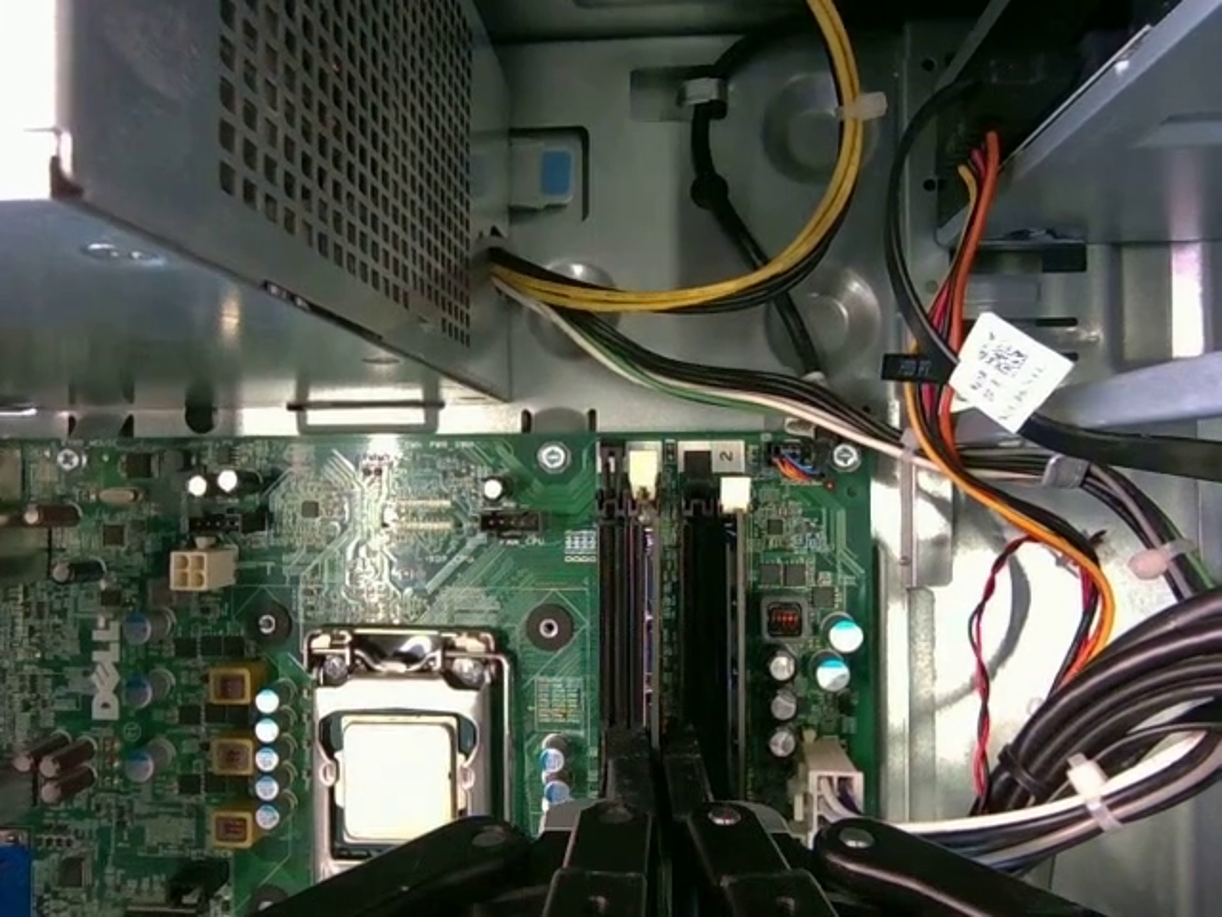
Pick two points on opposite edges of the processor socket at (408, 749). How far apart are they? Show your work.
True size ≈ 4.9 cm
Edge pixels: (316, 754), (508, 745)
Apparent size = √((508 - 316)² + (754 - 745)²) = 192 px
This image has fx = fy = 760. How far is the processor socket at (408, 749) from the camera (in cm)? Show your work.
Distance from the camera = focal length · true size / apparent size = 760 · 4.9 / 192 = 19.4 cm
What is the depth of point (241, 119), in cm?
7.6
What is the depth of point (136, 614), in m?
0.193
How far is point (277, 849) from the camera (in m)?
0.197
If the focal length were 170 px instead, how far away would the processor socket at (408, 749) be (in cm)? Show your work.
Distance from the camera = focal length · true size / apparent size = 170 · 4.9 / 192 = 4.3 cm
